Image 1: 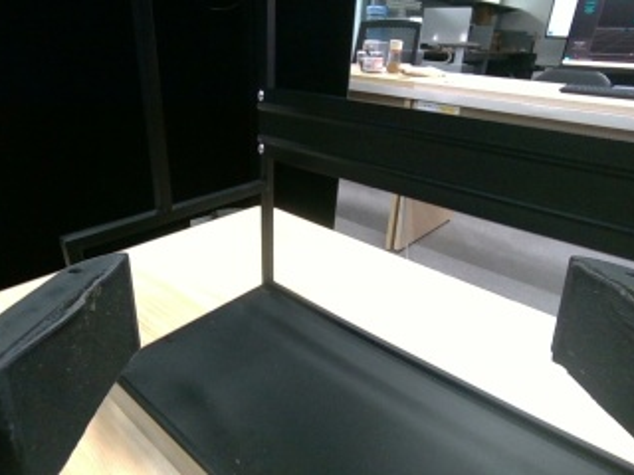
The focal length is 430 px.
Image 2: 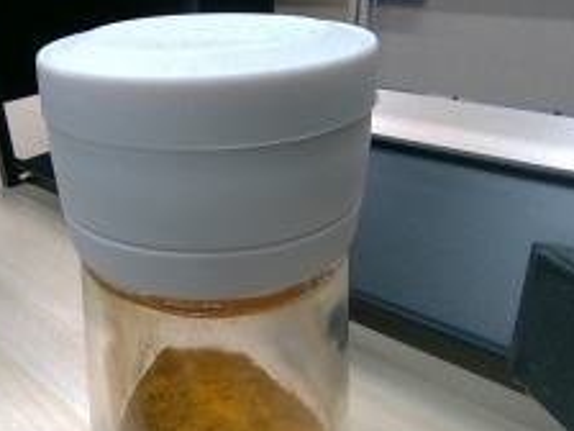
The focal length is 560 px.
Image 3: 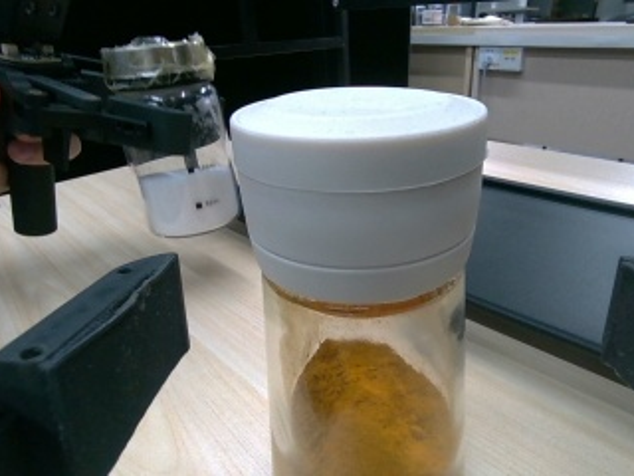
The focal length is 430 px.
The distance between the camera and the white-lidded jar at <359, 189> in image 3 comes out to 7.9 cm.
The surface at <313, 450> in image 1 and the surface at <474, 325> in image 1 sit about 24.6 cm from each other.
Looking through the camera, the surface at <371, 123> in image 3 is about 8.2 cm away.
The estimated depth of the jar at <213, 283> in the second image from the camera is 8.8 cm.
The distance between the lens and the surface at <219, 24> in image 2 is 10.4 cm.
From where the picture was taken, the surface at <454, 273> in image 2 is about 28.4 cm away.
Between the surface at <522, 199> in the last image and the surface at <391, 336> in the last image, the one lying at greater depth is the surface at <522, 199> in the last image.
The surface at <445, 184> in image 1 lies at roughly 30.6 cm from the camera.
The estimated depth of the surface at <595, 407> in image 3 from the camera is 18.2 cm.
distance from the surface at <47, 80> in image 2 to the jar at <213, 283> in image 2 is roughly 4.1 cm
